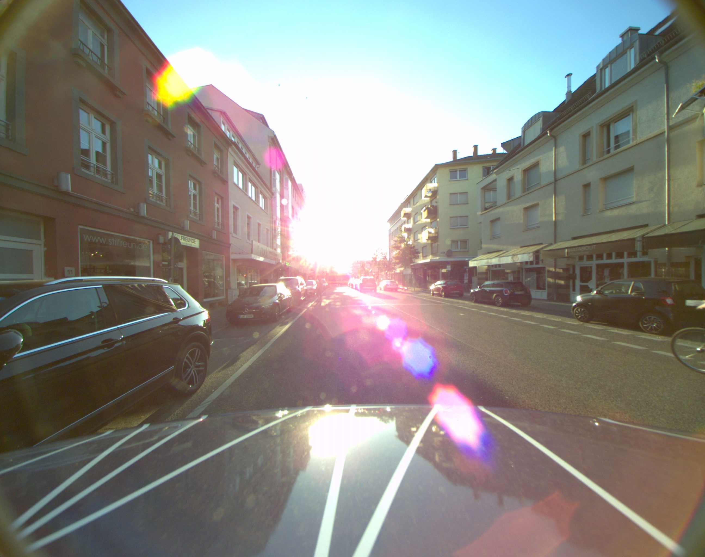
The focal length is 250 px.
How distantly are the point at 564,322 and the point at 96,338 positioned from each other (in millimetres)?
12384

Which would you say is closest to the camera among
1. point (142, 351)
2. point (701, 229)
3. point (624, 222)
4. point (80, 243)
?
point (142, 351)

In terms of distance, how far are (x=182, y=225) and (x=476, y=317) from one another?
12734 millimetres

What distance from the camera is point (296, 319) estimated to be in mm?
10649

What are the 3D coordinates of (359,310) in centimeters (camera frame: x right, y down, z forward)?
(31, 146, 1260)

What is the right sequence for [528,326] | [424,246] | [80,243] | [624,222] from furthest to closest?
[424,246], [624,222], [528,326], [80,243]

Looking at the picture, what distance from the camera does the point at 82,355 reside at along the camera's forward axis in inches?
82.4

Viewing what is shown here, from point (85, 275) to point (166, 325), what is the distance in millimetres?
6540

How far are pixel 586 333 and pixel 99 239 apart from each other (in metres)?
15.1

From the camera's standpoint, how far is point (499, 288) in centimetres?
1525

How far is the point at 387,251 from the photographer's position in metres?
55.9

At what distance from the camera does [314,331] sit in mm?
8029

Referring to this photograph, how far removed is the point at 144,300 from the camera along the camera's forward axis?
305 cm

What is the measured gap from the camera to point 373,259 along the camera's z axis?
55671 millimetres

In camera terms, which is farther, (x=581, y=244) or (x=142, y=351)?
(x=581, y=244)

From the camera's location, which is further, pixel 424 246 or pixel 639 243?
pixel 424 246

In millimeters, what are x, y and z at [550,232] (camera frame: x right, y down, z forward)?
(12295, -3029, 15523)

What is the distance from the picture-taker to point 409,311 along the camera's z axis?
11.9 metres

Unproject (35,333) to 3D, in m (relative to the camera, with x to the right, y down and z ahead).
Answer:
(-3.75, 0.61, 2.92)

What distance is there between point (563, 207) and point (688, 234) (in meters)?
5.76

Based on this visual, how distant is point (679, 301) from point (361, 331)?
853 centimetres

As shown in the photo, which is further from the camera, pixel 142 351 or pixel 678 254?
pixel 678 254

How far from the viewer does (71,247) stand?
20.4ft
